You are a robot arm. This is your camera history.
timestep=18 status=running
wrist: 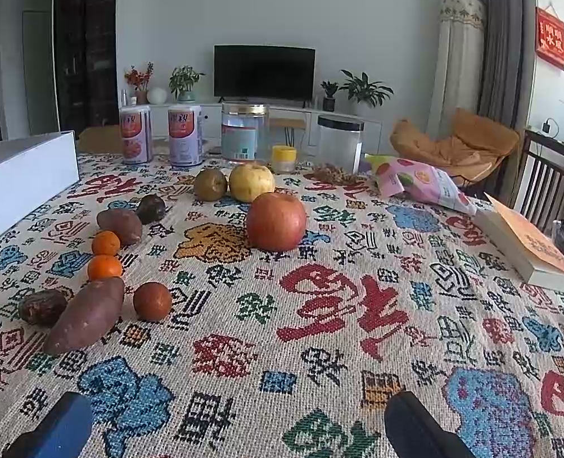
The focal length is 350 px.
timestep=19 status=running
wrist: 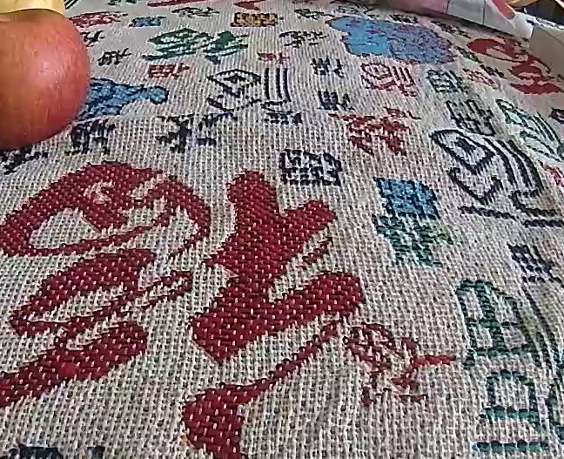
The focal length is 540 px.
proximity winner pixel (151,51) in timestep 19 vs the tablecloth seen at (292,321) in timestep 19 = the tablecloth seen at (292,321) in timestep 19
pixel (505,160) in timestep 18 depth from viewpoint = 2050 mm
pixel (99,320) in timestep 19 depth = 139 mm
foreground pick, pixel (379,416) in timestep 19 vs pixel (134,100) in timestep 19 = pixel (379,416) in timestep 19
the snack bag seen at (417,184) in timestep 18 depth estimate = 557 mm
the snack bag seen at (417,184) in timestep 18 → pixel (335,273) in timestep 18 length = 305 mm
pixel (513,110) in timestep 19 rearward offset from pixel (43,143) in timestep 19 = 71 mm
